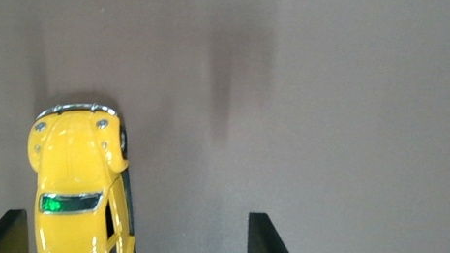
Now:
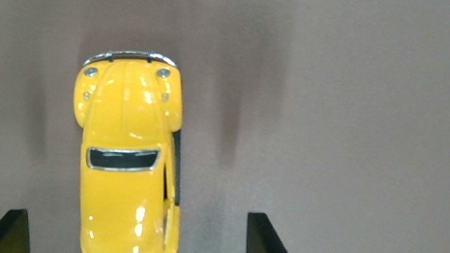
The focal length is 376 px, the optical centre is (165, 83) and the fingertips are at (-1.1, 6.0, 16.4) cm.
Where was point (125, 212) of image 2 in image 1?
[76, 249]
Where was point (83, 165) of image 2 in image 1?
[37, 209]
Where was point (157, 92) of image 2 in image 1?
[97, 141]
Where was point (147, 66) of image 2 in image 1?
[90, 117]
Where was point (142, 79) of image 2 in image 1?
[83, 131]
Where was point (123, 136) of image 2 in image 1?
[69, 182]
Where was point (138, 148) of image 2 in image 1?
[83, 192]
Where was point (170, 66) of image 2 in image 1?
[110, 115]
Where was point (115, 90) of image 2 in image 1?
[61, 143]
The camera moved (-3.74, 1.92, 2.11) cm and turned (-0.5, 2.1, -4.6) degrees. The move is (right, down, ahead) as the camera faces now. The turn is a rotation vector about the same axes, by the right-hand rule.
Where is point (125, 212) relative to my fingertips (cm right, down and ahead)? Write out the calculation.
Same point in image 1: (76, 249)
Lens distortion: small
Corrected for the turn = (76, 249) rotated by (0.5, -2.1, 4.6) degrees = (49, 238)
Parallax in x = 49 − 125 = -76 px
Pixels from centre = 49 − 165 = -116 px
Depth = (focal length × move right − pixels from centre × move ahead) / parallax = (376 × (-3.74) − (-116) × 2.11) / (-76) = (-1406.24 − (-244.76)) / (-76) = -1161.48 / (-76) = 15.3 cm
Right of the camera = (x − centre x) × depth / focal length = (125 − 165) × 15.3 / 376 = -1.6 cm
Down from the camera = (y − centre y) × depth / focal length = (212 − 83) × 15.3 / 376 = 5.2 cm
From the fingertips = (right, down, depth) − fingertips = (-1.6, 5.2, 15.3) − (-1.1, 6.0, 16.4) = (-0.5, -0.8, -1.1) cm
Would closing now pinch that exact spot? yes
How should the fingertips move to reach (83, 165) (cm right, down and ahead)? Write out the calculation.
Same point in image 1: (37, 209)
Lens distortion: small
Corrected for the turn = (37, 209) rotated by (0.5, -2.1, 4.6) degrees = (12, 196)
Parallax in x = 12 − 83 = -71 px
Pixels from centre = 12 − 165 = -153 px
Depth = (focal length × move right − pixels from centre × move ahead) / parallax = (376 × (-3.74) − (-153) × 2.11) / (-71) = (-1406.24 − (-322.83)) / (-71) = -1083.41 / (-71) = 15.3 cm
Right of the camera = (x − centre x) × depth / focal length = (83 − 165) × 15.3 / 376 = -3.3 cm
Down from the camera = (y − centre y) × depth / focal length = (165 − 83) × 15.3 / 376 = 3.3 cm
From the fingertips = (right, down, depth) − fingertips = (-3.3, 3.3, 15.3) − (-1.1, 6.0, 16.4) = (-2.2, -2.7, -1.1) cm
Would closing now pinch that exact spot? no
